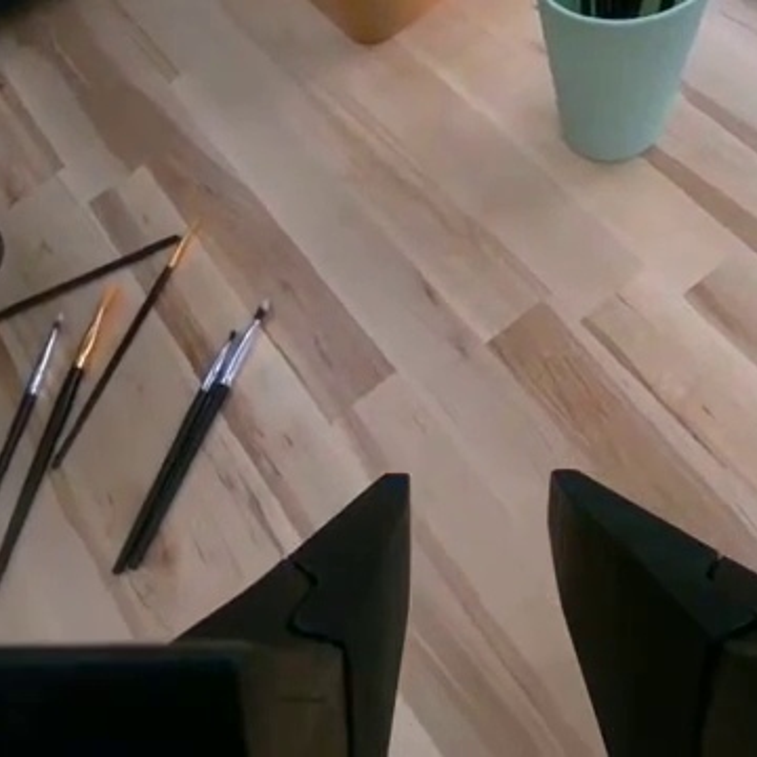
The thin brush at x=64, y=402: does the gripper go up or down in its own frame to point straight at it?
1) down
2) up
1
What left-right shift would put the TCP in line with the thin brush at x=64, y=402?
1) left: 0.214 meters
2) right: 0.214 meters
1
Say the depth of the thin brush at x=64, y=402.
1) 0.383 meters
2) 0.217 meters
1
